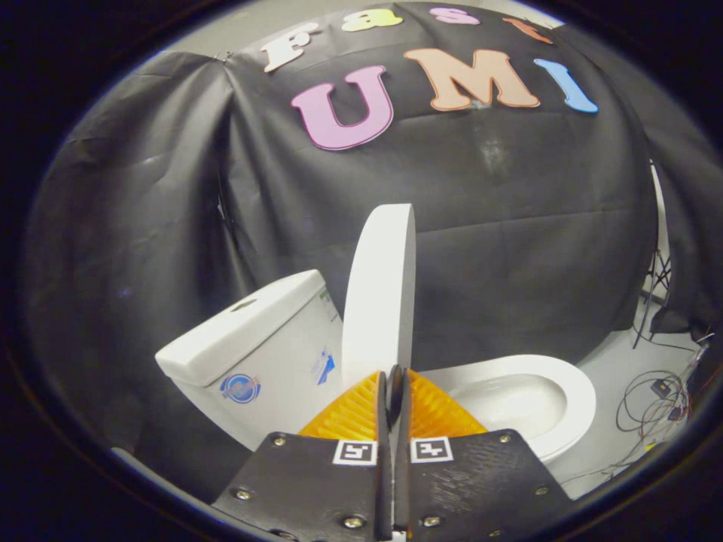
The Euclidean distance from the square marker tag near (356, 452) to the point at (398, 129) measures 75.8cm.
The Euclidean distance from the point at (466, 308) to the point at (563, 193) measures 50.3cm.
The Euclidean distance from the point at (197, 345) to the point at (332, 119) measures 74.7cm.
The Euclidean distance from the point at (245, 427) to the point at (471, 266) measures 67.0cm.
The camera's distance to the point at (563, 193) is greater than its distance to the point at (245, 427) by 28.7cm.
